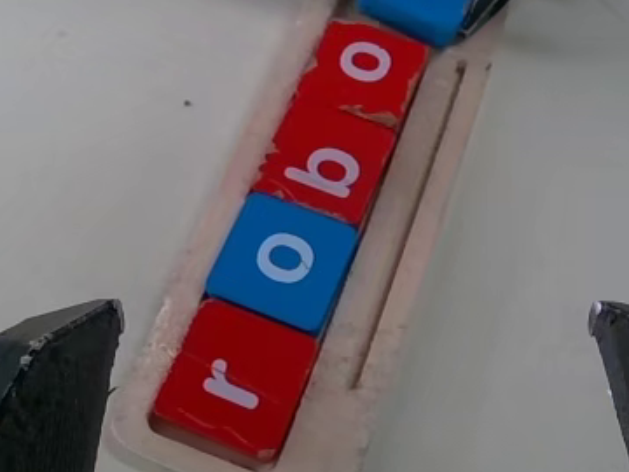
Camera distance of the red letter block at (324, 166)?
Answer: 18.5 cm
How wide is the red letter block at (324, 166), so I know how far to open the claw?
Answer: 3.1 cm
